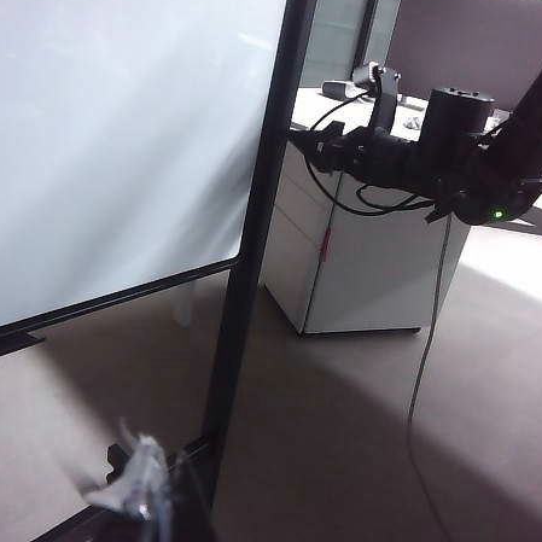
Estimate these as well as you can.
Relative to my fingers, the whiteboard at pixel x=44, y=126 is on my left.
The forward distance from the fingertips along the gripper's axis to the whiteboard at pixel x=44, y=126 is 400 millimetres.
